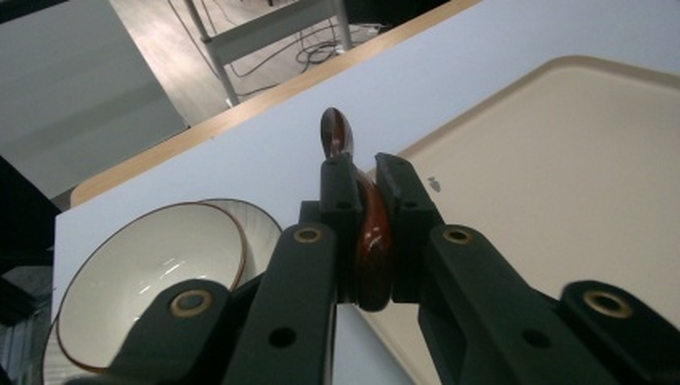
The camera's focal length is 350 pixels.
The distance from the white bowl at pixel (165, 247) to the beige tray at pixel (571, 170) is 33.1cm.
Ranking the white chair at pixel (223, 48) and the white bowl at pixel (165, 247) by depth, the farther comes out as the white chair.
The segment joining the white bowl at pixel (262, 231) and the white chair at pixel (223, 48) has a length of 163.9cm.
